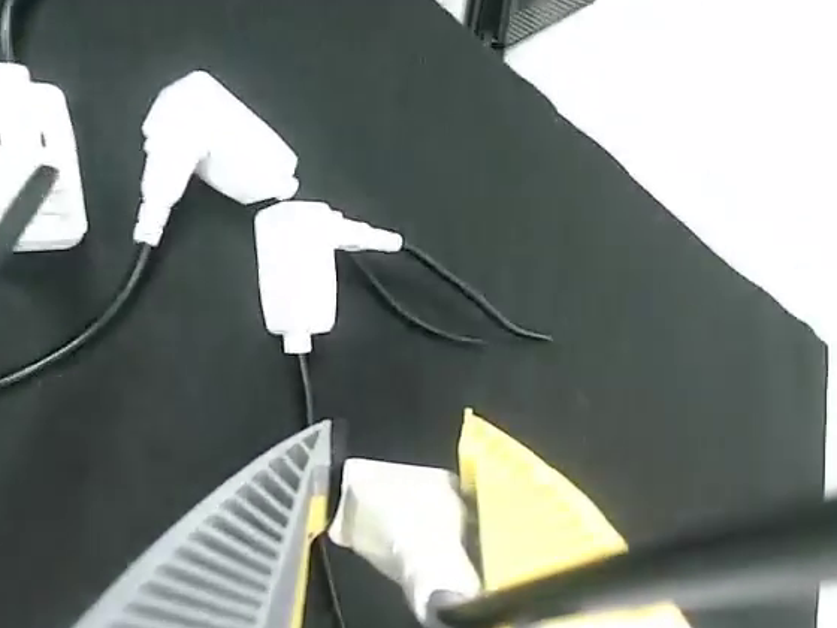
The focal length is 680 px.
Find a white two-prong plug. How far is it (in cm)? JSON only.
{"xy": [392, 528], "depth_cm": 10.6}
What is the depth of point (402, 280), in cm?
31.8
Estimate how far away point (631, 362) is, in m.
0.424
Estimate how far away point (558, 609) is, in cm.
7.2
